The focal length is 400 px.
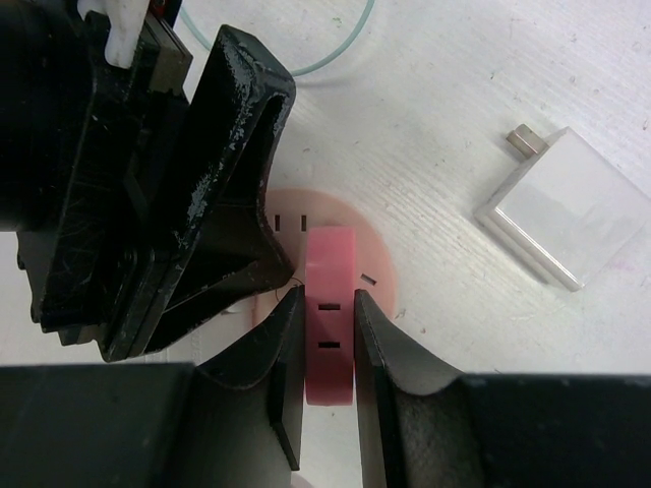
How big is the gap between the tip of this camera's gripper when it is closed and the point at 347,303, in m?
0.023

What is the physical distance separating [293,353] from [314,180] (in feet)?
0.468

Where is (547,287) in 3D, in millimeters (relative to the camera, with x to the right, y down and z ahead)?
(113, 19, 210)

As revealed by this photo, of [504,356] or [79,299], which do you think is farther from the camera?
[504,356]

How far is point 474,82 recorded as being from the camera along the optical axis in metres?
0.207

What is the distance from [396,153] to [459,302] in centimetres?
8.6

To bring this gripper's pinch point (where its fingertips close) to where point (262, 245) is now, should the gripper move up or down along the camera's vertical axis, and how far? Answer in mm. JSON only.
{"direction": "up", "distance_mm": 20}

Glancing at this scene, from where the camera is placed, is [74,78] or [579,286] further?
[579,286]

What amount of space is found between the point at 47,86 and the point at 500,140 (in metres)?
0.195

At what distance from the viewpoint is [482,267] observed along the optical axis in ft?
0.696

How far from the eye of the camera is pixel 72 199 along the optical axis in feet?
0.281

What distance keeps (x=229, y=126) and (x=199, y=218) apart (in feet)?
0.079

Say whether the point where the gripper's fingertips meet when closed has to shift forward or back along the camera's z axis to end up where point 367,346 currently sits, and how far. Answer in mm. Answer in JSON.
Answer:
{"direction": "back", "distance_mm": 58}

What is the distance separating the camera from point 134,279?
104 millimetres

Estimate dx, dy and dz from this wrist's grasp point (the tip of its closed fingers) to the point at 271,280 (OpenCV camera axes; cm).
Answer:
(-2.6, -0.5, 2.7)

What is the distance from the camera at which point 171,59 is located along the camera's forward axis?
0.076 meters

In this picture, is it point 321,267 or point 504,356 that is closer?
point 321,267

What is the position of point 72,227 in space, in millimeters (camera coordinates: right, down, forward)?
(-60, -5, 91)

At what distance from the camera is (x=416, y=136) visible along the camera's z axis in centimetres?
21.1

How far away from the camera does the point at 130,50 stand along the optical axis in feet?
0.233

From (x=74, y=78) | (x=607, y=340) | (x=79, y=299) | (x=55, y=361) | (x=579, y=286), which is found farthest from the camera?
(x=55, y=361)

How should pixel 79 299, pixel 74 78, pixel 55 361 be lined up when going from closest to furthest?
1. pixel 74 78
2. pixel 79 299
3. pixel 55 361

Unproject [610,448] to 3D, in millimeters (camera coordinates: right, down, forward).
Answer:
(21, 15, 30)

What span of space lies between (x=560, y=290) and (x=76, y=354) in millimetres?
273

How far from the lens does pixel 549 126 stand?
205 mm

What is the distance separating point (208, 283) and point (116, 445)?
108 mm

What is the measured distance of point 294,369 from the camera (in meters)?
0.076
